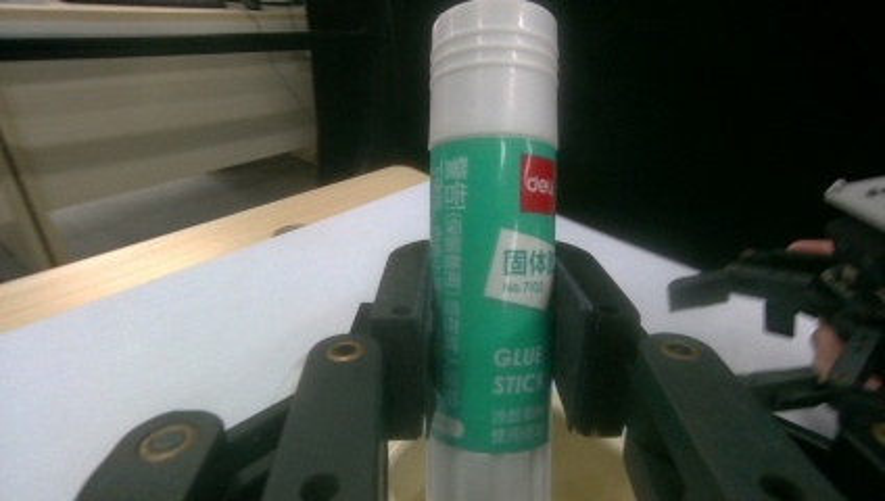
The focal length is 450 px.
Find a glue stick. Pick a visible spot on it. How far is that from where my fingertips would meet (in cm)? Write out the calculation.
Where the fingertips would meet: pixel (483, 276), depth: about 11.2 cm
Glue stick: pixel (493, 53), depth: about 8.6 cm
Forward = object depth - fingertip depth = 8.6 - 11.2 = -2.6 cm
Right of the fingertips: about -0.1 cm
Down from the fingertips: about -4.4 cm
Total distance = sqrt(forward^2 + right^2 + down^2) = sqrt((-2.6)^2 + (-0.1)^2 + (-4.4)^2) = 5.1 cm
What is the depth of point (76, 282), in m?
0.390
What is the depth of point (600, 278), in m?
0.086
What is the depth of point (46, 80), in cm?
110.0
